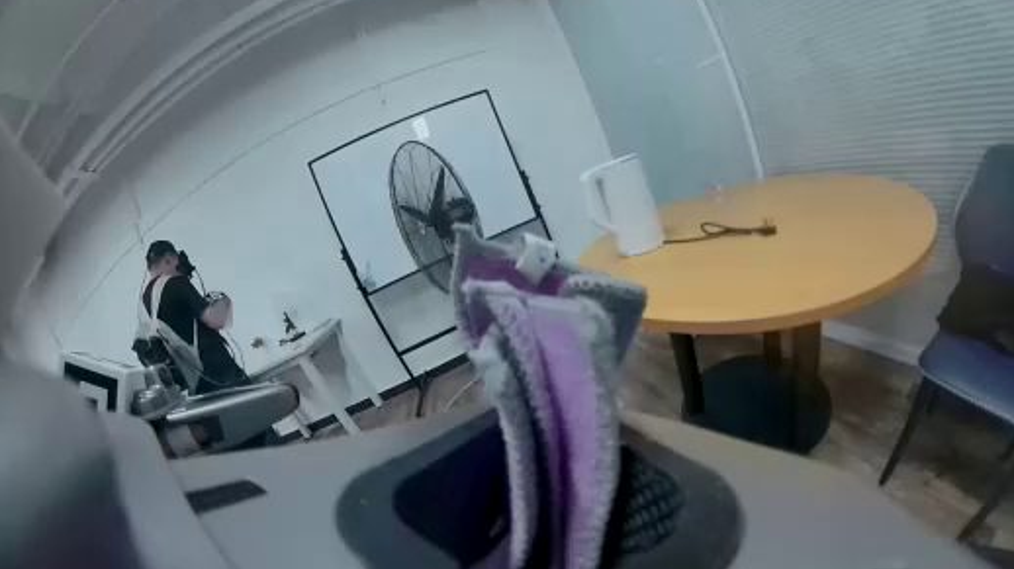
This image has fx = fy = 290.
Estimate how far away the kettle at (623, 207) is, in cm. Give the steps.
Actual size ≈ 16.8 cm
Edge pixels: (593, 218), (652, 198)
Size in pixels = √((652 - 593)² + (218 - 198)²) = 62 px
Depth = focal length × actual size / size in pixels = 290 × 16.8 / 62 = 78.6 cm
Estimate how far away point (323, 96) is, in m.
1.685
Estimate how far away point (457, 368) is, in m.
2.236
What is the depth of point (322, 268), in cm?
180.6
